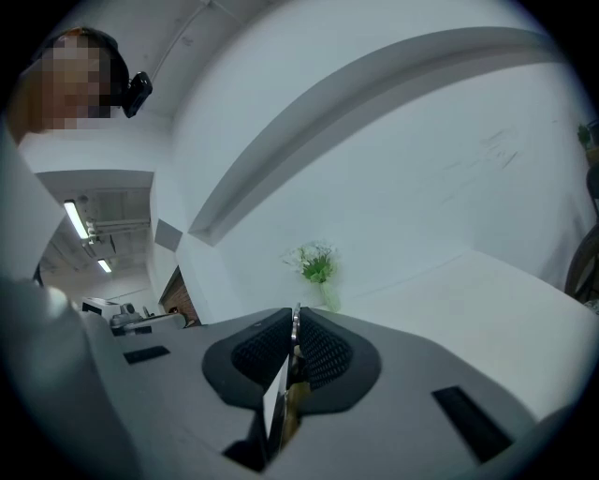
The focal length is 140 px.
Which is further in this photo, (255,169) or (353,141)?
(255,169)

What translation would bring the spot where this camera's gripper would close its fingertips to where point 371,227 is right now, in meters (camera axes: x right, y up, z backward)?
(0.260, 0.095, -0.364)

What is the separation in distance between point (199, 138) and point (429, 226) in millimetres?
1277

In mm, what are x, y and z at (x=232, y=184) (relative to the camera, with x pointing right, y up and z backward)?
(-361, 294, -686)

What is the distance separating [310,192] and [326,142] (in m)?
0.217

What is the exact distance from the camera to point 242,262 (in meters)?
0.838

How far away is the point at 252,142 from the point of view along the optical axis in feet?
1.615

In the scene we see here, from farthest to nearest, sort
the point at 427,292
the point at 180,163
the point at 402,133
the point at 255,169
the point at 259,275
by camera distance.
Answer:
the point at 180,163
the point at 259,275
the point at 255,169
the point at 402,133
the point at 427,292

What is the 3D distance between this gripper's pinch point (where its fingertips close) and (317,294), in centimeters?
55.0

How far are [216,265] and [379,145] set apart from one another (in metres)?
1.194

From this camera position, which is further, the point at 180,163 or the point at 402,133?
the point at 180,163

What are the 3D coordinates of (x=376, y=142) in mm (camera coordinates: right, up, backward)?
(275, 345, -414)

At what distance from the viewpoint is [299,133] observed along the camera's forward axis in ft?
1.794

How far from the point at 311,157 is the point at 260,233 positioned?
0.449 m

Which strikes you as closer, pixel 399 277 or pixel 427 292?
pixel 427 292

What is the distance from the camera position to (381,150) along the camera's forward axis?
411 mm

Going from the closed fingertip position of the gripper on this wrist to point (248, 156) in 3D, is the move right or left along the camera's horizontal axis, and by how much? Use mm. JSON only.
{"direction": "left", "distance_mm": 221}

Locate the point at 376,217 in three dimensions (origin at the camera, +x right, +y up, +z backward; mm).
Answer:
(269, 77, -457)

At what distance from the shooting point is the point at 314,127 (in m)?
0.515

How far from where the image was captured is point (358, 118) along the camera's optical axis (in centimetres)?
42.4

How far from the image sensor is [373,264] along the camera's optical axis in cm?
48.1

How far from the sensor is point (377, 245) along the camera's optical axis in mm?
467

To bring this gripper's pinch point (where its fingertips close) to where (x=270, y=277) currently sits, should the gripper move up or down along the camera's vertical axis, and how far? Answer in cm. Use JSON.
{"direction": "down", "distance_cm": 15.1}

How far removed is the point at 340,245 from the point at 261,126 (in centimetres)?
55.7

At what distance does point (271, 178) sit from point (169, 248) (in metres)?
1.128

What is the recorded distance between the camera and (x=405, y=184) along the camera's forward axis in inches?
15.46

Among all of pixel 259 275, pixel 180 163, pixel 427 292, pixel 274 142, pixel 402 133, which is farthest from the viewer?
pixel 180 163
